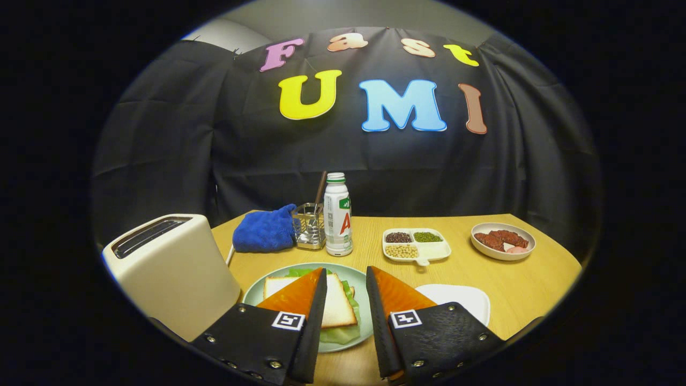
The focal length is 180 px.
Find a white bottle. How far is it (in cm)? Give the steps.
Pixel: (338, 214)
Edges: (324, 214), (350, 213)
Size in pixels = √((350 - 324)² + (214 - 213)²) = 26 px
Physical size ≈ 5.6 cm
Depth = focal length · physical size / size in pixels = 180 · 5.6 / 26 = 38.8 cm
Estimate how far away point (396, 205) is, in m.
0.716
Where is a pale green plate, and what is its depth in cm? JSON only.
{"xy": [255, 293], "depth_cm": 20.6}
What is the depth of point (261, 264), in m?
0.333
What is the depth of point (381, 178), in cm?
69.6
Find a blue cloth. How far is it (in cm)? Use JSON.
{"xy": [267, 229], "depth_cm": 39.8}
